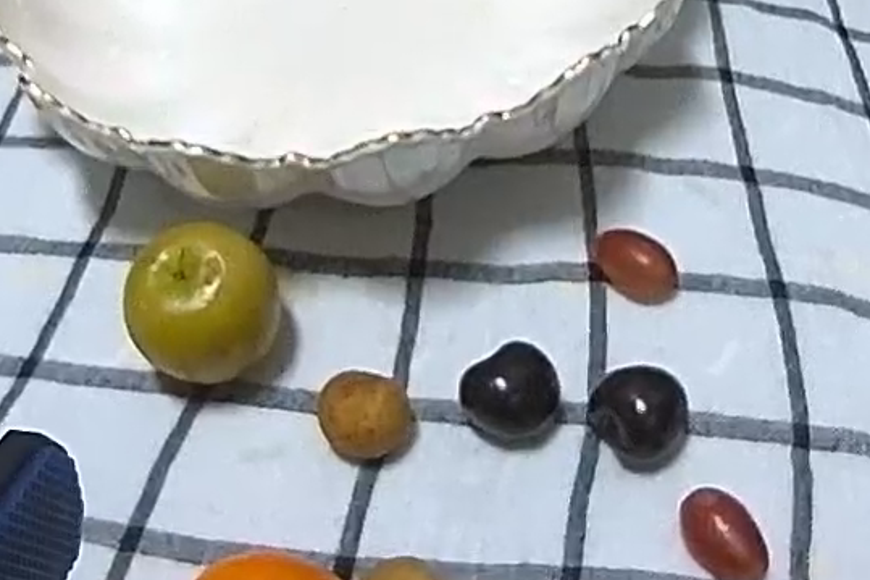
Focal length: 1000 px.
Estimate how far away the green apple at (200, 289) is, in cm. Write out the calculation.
Actual span ≈ 4.8 cm
Opposite edges: (200, 222), (200, 385)
Apparent span = 385 - 222 = 163 px
Depth = focal length * actual span / apparent span = 1000 * 4.8 / 163 = 29.4 cm
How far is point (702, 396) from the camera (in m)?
0.29
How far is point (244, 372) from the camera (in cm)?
29.8
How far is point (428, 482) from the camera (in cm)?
27.0
